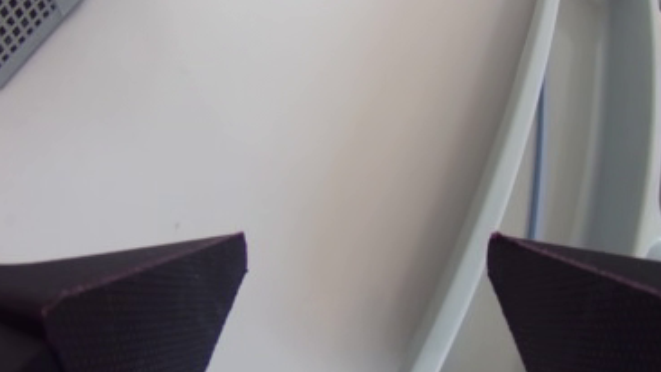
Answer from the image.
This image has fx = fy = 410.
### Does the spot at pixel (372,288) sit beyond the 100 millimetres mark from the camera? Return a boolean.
true

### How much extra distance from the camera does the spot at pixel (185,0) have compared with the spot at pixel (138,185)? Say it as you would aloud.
thirty-seven millimetres

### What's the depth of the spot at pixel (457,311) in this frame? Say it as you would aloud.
one hundred forty-one millimetres

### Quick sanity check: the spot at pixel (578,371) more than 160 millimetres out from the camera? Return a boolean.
false

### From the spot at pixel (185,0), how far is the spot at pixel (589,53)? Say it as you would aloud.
two hundred seventy-nine millimetres

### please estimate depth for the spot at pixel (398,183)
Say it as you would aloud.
one hundred ninety-seven millimetres

